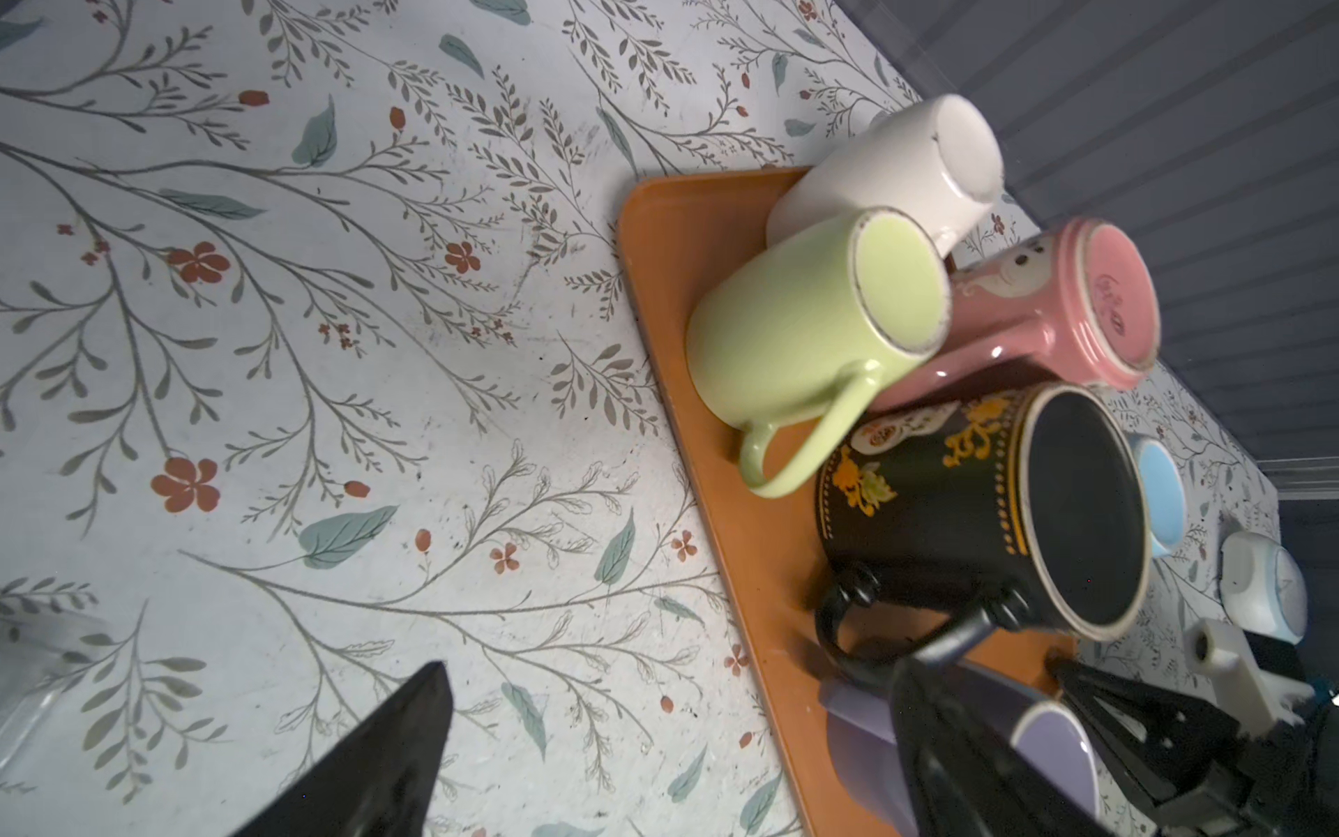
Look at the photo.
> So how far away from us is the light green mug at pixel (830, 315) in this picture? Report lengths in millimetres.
189 millimetres
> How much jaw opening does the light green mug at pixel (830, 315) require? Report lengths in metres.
0.083 metres
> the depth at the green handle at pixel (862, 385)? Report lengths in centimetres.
19.3 centimetres
